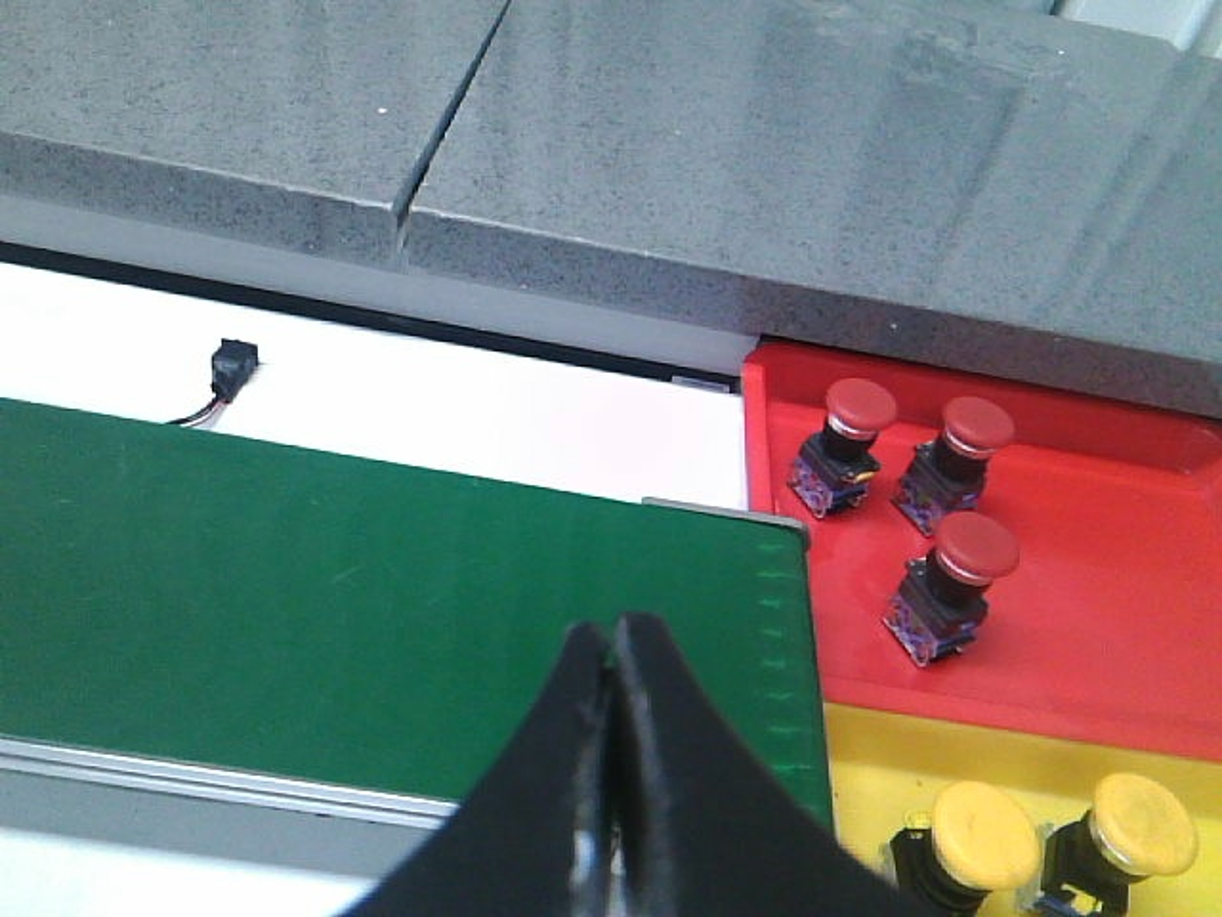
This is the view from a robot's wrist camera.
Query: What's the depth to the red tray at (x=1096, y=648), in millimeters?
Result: Roughly 495 mm from the viewpoint.
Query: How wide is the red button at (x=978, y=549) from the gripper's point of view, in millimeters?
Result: I'd estimate 36 mm.
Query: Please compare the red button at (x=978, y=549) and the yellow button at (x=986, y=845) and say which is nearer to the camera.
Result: Going with the yellow button.
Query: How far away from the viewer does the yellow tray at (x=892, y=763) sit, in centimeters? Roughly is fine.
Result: Estimated at 42 cm.
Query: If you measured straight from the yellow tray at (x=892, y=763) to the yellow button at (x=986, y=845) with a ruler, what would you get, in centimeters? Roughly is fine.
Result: My estimate is 10 cm.
